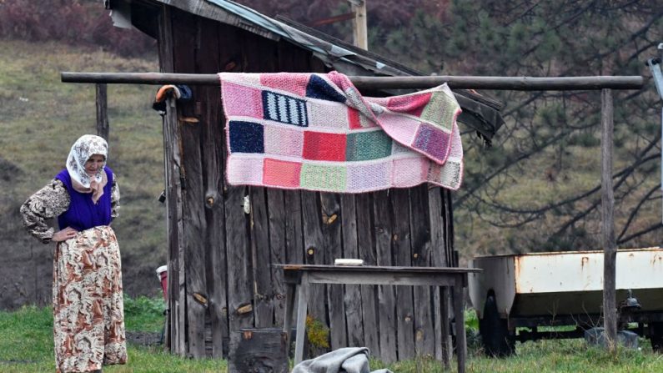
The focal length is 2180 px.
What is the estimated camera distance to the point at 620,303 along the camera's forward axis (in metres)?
20.8

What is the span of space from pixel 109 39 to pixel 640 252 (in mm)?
43926

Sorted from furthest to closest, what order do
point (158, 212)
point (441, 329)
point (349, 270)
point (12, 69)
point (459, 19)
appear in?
point (12, 69) > point (158, 212) > point (459, 19) > point (441, 329) > point (349, 270)

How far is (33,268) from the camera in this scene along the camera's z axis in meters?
37.4

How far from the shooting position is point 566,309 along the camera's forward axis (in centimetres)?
2102

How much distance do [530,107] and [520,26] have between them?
477cm

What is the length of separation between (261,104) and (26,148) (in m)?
33.1

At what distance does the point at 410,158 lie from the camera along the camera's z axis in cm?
1727

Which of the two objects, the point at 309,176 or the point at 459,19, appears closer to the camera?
the point at 309,176

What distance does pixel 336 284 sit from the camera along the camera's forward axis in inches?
787

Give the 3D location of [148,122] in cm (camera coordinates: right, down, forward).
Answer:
(-468, -164, 5556)

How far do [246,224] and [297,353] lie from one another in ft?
16.2

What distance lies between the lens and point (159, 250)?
41656mm

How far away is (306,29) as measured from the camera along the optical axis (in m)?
22.4

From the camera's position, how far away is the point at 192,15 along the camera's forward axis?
20.1 metres

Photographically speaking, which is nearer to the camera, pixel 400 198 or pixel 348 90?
pixel 348 90

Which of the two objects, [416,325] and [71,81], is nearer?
[71,81]

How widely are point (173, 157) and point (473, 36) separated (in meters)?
16.4

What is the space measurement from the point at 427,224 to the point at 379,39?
34079mm

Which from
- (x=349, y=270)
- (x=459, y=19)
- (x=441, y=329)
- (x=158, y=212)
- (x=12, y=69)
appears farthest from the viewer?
(x=12, y=69)

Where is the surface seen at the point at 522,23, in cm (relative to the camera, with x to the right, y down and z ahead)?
(316, -269, 3603)

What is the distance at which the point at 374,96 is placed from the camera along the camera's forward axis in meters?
20.2

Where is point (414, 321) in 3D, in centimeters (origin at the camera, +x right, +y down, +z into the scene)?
(76, 125, 2016)
